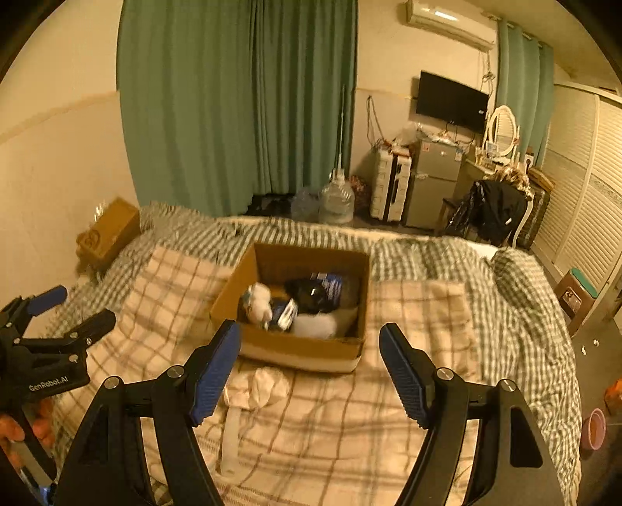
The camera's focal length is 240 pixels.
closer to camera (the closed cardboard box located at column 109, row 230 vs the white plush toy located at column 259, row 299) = The white plush toy
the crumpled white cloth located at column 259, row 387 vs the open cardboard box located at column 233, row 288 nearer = The crumpled white cloth
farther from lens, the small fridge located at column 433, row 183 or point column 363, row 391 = The small fridge located at column 433, row 183
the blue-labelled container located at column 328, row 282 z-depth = 16.6 inches
